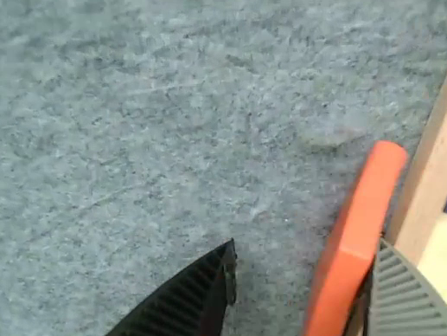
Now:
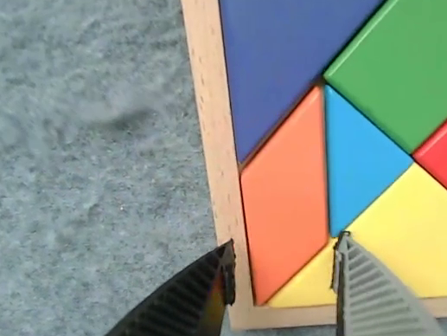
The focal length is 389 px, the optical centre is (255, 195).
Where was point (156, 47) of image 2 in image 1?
[406, 72]
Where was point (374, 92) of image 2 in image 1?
out of view
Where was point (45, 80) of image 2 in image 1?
[270, 70]
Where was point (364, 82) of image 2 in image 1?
out of view
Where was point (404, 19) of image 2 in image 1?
out of view
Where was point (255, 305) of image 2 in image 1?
out of view
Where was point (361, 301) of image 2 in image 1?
on the gripper
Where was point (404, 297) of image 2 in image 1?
on the gripper
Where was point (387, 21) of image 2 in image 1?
out of view
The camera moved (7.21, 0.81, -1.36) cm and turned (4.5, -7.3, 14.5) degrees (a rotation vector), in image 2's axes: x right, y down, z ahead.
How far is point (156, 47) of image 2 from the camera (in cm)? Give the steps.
Same point in image 1: (406, 72)
Lens distortion: small
Corrected for the turn = (406, 72) rotated by (-4.5, 7.3, -14.5) degrees = (427, 58)
Disparity in x = 427 - 156 = 271 px
Pixels from centre = 427 - 255 = 172 px
Depth = (focal length * move right - pixels from centre * move ahead) / disparity = (389 * 7.21 - 172 * (-1.36)) / 271 = (2804.69 - (-233.92)) / 271 = 3038.61 / 271 = 11.2 cm
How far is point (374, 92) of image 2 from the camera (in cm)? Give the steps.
Same point in image 1: out of view, so can't triangulate
Depth: about 10.6 cm
